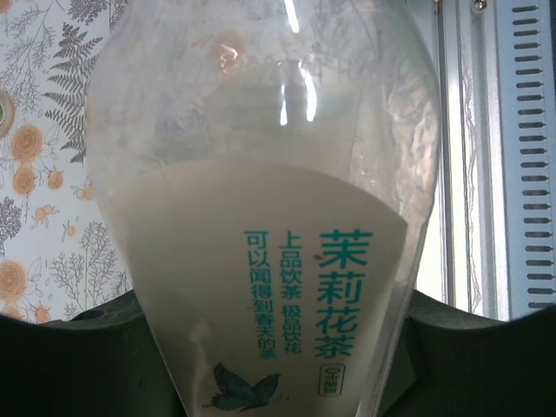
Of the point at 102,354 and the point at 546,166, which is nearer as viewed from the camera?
the point at 102,354

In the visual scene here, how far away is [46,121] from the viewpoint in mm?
363

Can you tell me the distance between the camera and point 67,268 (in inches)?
13.47

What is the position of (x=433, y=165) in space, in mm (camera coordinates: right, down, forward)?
(134, -37, 286)

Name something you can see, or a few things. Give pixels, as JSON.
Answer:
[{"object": "bottle", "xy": [261, 218]}]

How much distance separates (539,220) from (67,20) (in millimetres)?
497

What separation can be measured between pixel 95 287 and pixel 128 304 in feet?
0.939

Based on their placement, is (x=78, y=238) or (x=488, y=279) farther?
(x=78, y=238)

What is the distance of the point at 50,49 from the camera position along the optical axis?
14.55 inches

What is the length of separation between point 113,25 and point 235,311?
38.5cm

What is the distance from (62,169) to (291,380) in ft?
1.172

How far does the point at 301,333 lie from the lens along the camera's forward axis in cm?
8.4

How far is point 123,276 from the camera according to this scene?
331 millimetres

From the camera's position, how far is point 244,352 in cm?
8.8

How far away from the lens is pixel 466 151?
281 mm

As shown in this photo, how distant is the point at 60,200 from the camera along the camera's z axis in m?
0.350

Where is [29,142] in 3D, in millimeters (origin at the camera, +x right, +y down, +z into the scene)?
(-266, -72, 364)

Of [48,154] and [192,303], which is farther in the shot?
[48,154]
